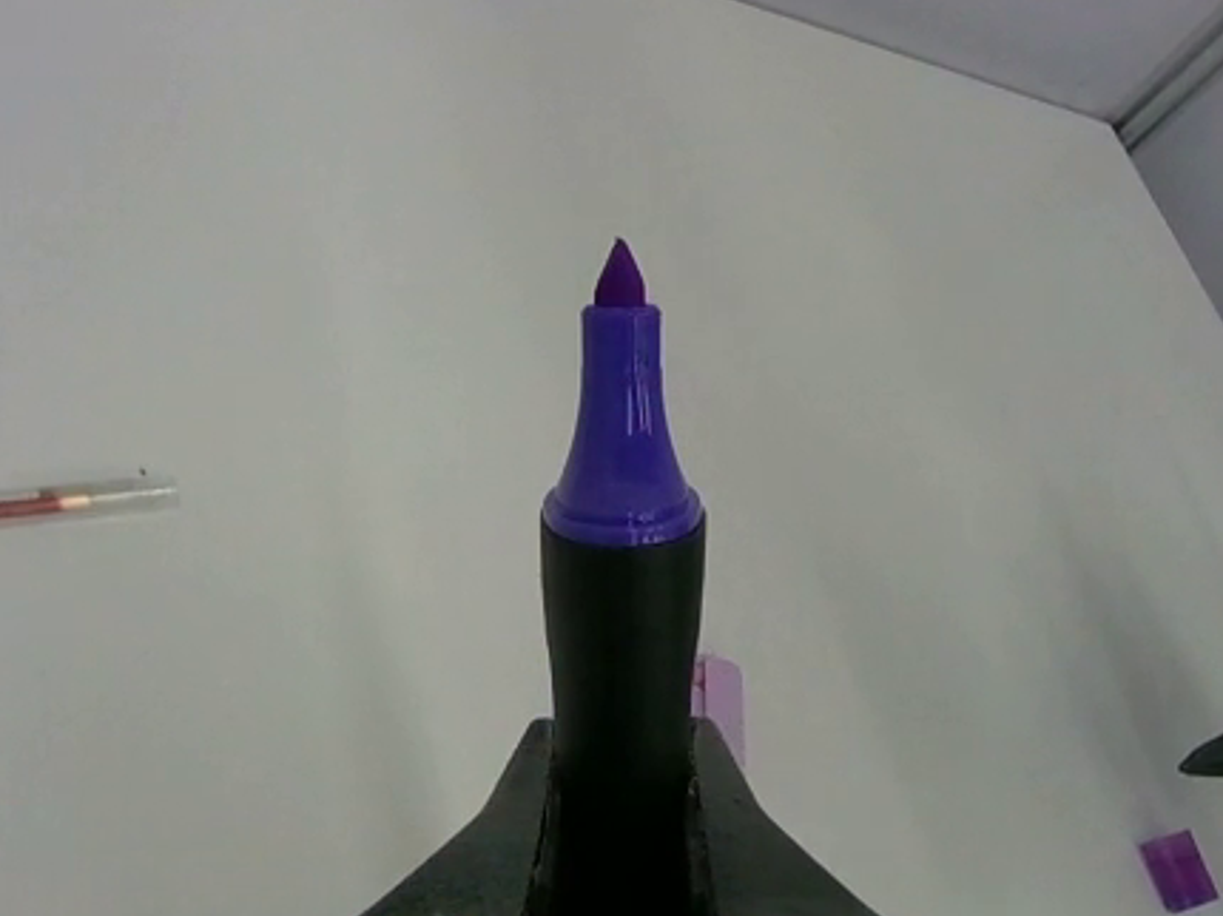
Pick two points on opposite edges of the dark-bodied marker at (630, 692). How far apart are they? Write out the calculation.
Physical span ~ 1.4 cm
Opposite edges: (553, 692), (689, 692)
Span in pixels = 689 - 553 = 136 px
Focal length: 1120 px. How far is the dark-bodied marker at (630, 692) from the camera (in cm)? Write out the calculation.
Depth = focal length * physical span / span in pixels = 1120 * 1.4 / 136 = 11.5 cm
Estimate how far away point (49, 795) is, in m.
0.279
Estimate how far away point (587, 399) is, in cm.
10.9
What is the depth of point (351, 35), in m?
0.468
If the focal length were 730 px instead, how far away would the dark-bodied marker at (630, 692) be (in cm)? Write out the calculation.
Depth = focal length * physical span / span in pixels = 730 * 1.4 / 136 = 7.5 cm
